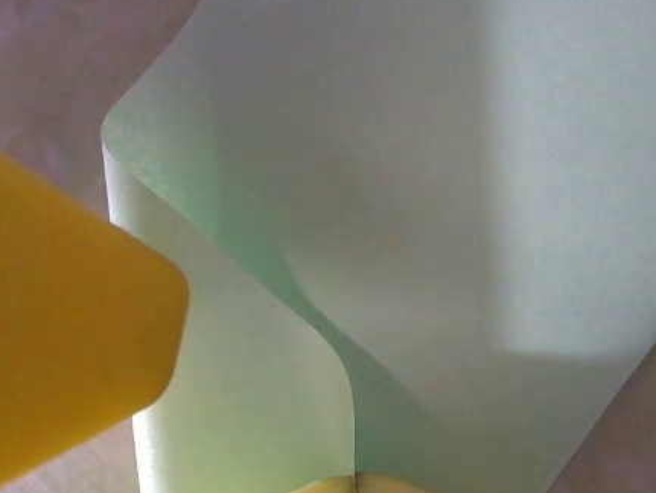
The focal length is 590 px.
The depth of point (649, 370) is 8.1 centimeters.
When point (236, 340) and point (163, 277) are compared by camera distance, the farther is point (236, 340).
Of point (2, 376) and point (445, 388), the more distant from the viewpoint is point (445, 388).
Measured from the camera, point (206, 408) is 10.8 centimeters away.
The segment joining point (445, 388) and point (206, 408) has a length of 4.4 centimeters.
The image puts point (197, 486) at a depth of 10.7 centimeters.
